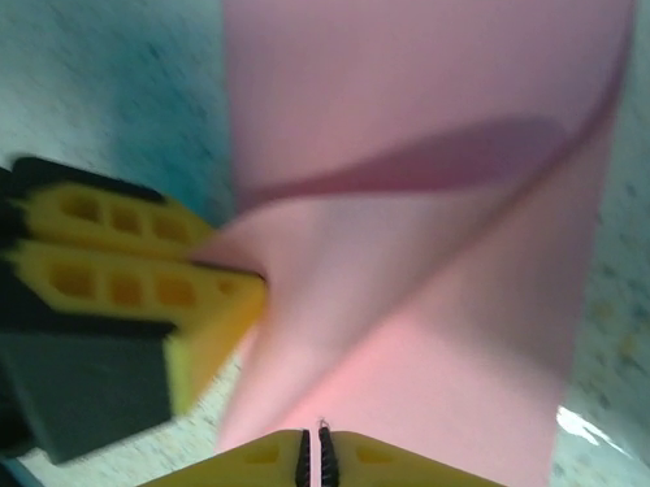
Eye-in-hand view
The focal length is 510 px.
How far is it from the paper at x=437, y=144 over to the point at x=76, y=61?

The distance is about 0.153 m.

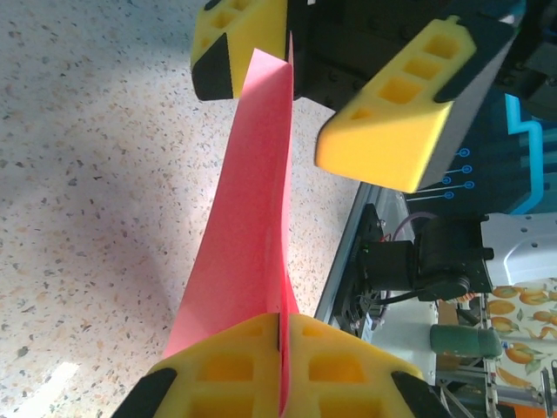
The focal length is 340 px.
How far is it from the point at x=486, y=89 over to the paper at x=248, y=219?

The distance is about 0.093 m.

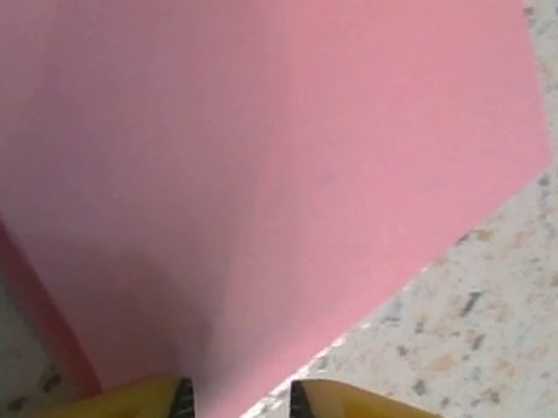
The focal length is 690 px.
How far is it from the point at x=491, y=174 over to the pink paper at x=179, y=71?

The distance is about 0.065 m.

